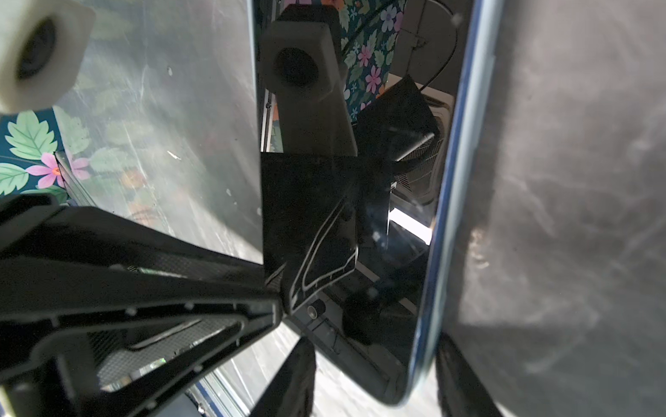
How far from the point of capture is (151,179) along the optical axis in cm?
24.8

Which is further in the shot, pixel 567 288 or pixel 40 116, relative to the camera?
pixel 40 116

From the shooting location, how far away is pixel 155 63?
178 millimetres

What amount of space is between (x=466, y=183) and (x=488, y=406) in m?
0.049

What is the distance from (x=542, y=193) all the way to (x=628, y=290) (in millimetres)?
26

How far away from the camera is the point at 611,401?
64mm

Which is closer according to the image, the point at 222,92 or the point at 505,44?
the point at 505,44

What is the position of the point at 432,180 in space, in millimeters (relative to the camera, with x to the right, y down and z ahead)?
(27, -7, 74)

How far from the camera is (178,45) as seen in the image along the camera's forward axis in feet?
0.502

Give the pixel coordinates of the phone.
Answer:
(385, 249)

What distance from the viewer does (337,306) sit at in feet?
0.366

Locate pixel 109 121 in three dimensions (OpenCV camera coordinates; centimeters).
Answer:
(-19.3, -7.3, 27.5)

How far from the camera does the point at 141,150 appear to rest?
240 millimetres

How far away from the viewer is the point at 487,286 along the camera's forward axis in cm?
7.7

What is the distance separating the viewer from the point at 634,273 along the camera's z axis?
0.053m

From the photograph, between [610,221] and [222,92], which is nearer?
[610,221]

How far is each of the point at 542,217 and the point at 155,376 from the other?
0.428ft

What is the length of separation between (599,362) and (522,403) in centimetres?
2.8
